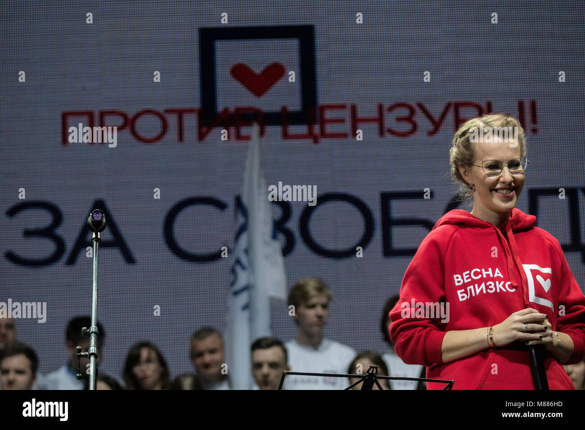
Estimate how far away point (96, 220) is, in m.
6.03
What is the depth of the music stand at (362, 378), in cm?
375.0
